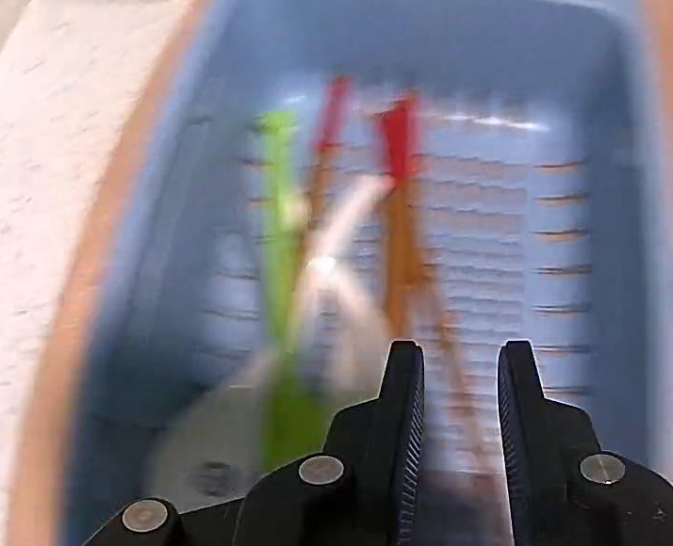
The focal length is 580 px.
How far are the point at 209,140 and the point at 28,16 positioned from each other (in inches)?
9.09

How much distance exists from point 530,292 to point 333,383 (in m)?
0.091

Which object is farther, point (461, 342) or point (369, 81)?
point (369, 81)

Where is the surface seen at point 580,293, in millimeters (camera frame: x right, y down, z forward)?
(101, 10, 227)

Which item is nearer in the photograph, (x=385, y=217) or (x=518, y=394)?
(x=518, y=394)

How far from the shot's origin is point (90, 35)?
0.319 meters

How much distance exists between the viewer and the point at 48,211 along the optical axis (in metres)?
0.278

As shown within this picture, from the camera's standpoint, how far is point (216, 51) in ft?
0.703

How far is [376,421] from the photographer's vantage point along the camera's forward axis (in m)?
0.094

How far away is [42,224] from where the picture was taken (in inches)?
10.85

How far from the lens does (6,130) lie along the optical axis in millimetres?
299

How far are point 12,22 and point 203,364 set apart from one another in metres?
0.281

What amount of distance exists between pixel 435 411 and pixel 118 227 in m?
0.136

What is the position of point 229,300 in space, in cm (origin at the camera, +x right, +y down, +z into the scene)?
(-4.5, 1.2, 24.3)

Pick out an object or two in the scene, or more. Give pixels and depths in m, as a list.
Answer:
- green stick (277, 242): 0.233 m
- basket (638, 185): 0.180 m

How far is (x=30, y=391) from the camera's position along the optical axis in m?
0.245

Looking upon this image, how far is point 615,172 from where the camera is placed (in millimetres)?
203

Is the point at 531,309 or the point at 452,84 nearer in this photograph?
the point at 531,309
